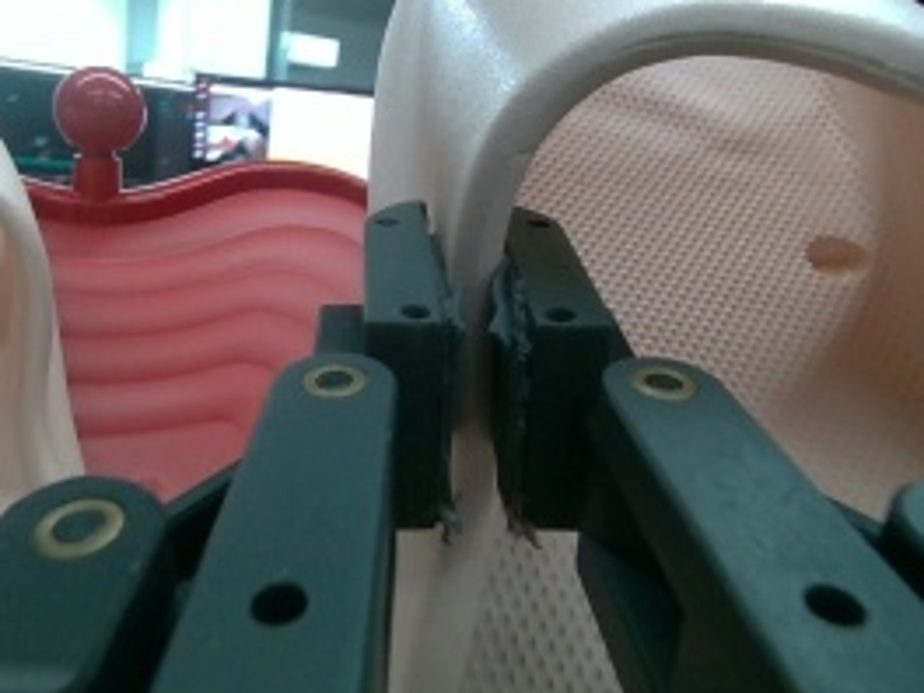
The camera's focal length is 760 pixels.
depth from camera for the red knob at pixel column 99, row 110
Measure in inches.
Maybe 10.7 in.

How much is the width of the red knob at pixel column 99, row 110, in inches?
Roughly 1.1 in.

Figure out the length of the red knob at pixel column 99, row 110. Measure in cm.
Around 4.8 cm long.

